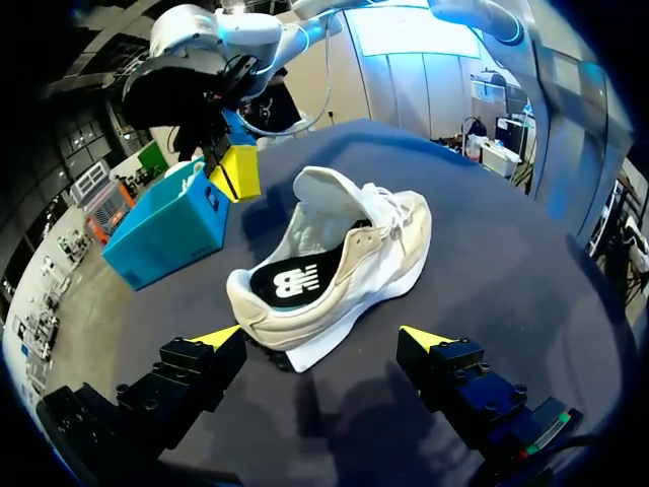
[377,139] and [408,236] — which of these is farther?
[377,139]

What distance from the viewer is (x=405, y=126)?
6.560 feet

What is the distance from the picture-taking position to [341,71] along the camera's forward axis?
1507 millimetres

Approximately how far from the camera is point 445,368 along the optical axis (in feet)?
0.198

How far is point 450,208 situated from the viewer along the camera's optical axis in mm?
326

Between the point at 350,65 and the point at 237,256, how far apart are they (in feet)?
6.899

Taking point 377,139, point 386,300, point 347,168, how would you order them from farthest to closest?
1. point 377,139
2. point 347,168
3. point 386,300

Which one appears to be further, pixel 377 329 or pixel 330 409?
pixel 377 329

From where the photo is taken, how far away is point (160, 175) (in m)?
4.646

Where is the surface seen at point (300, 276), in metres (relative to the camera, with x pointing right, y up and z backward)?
(-0.021, -0.027, -0.207)

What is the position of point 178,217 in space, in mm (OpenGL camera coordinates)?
(-266, 57, -330)

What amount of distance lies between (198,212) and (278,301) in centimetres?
28.0

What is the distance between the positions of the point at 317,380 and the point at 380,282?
0.123 metres

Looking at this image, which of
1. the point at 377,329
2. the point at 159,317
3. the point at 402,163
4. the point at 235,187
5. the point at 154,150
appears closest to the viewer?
the point at 235,187

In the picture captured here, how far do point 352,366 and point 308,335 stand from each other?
0.067 meters

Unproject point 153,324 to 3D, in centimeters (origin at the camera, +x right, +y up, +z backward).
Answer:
(-32.8, -14.7, -30.1)

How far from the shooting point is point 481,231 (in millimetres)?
272

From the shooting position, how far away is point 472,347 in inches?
2.38

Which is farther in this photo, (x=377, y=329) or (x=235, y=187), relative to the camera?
(x=377, y=329)

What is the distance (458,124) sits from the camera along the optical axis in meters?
2.035

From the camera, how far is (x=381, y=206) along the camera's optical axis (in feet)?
0.699

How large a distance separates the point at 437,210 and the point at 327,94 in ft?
6.545

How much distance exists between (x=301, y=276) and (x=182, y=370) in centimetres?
15.8
